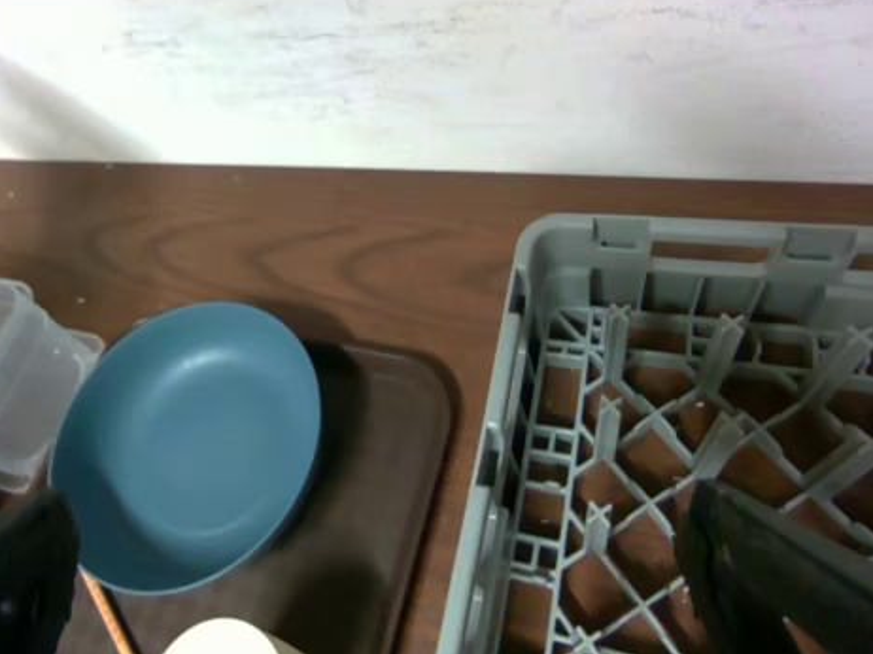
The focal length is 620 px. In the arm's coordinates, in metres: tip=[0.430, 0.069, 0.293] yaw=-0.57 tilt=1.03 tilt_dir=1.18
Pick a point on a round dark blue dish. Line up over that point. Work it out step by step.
Round dark blue dish: at (188, 445)
Going straight down, the gripper lands: below the image
Error right in the image ~ -0.226 m
Error up in the image ~ 0.144 m
Image right, in the arm's axes = (cos(yaw), sin(yaw)) = (cos(-0.57), sin(-0.57)) = (0.842, -0.540)
Image up, in the arm's axes = (-sin(yaw), cos(yaw)) = (0.540, 0.842)
Move = error right * image right + error up * image up = -0.226 * (0.842, -0.540) + 0.144 * (0.540, 0.842) = (-0.113, 0.243) m
Goal = tip + move = (0.430, 0.069) + (-0.113, 0.243) = (0.317, 0.312) m
Distance to move = sqrt((-0.113)**2 + 0.243**2) = 0.268 m
Lined up before moving (within 0.02 m)? 0.268 >= 0.02, so no
